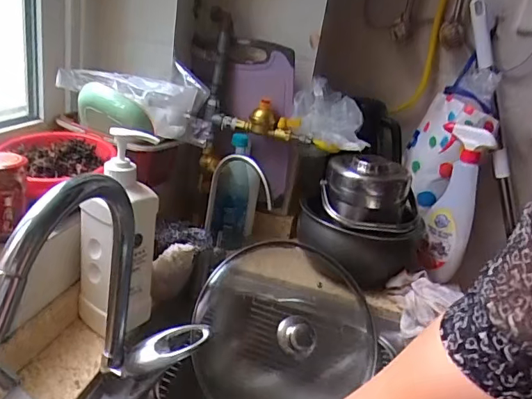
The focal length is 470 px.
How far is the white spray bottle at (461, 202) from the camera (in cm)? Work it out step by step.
Edge pixels: (473, 126), (431, 278)
True span ≈ 30.4 cm
Span in the image = √((473 − 431)² + (278 − 126)²) = 158 px
Distance = focal length × true span / span in the image = 470 × 30.4 / 158 = 90.4 cm
